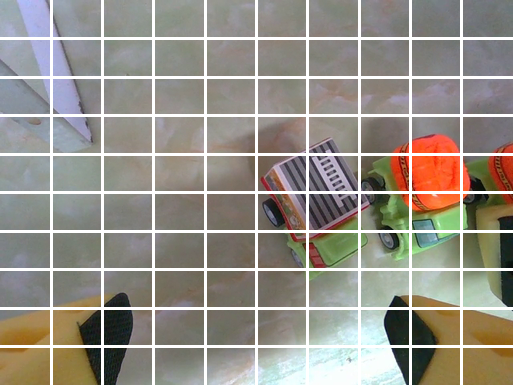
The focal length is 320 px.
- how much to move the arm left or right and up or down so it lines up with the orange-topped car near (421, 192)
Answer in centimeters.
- right: 6.2 centimetres, up: 1.3 centimetres
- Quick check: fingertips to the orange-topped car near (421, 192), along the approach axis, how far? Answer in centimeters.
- 3.9 centimetres
